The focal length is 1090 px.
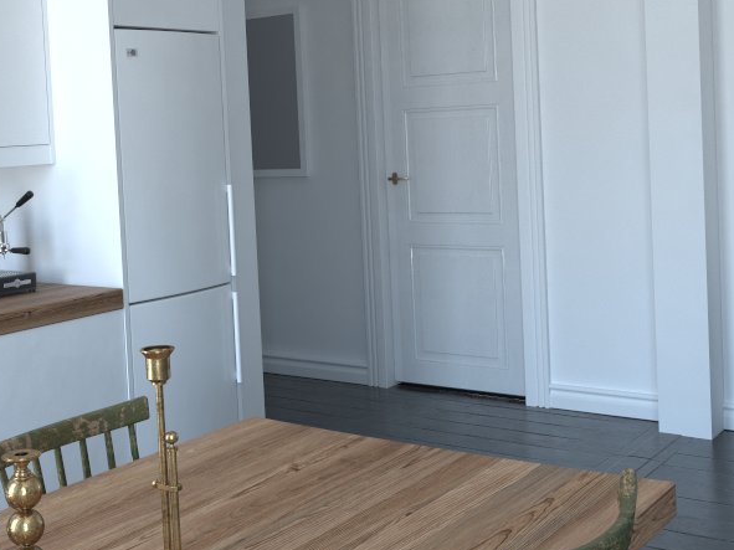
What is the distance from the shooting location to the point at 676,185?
15.8 feet

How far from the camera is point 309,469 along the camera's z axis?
2289mm

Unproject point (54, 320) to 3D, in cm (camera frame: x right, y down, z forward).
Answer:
(-104, 16, 359)

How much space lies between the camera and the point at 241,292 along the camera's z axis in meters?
4.52

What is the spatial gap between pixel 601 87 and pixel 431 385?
6.32ft

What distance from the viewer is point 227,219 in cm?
432

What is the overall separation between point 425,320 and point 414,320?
69 millimetres

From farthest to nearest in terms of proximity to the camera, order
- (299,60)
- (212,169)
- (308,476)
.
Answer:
(299,60), (212,169), (308,476)

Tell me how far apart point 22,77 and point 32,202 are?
51 centimetres

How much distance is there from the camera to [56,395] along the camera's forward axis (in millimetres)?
3620

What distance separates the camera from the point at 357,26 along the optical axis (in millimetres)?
5783

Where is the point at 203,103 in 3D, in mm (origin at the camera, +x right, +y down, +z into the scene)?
(-629, -658, 4135)

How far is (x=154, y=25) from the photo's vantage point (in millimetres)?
3917

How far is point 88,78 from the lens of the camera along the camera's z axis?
381 centimetres

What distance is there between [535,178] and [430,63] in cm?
85

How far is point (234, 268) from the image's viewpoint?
430cm

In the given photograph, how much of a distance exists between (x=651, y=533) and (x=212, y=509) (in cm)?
79

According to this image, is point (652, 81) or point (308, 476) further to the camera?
point (652, 81)

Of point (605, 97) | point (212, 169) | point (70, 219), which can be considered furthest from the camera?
point (605, 97)

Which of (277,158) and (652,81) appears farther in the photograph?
(277,158)

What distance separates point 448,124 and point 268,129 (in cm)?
112

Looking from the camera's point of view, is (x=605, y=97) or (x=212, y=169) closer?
(x=212, y=169)

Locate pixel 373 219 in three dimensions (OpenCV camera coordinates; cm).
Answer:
(3, -30, 589)
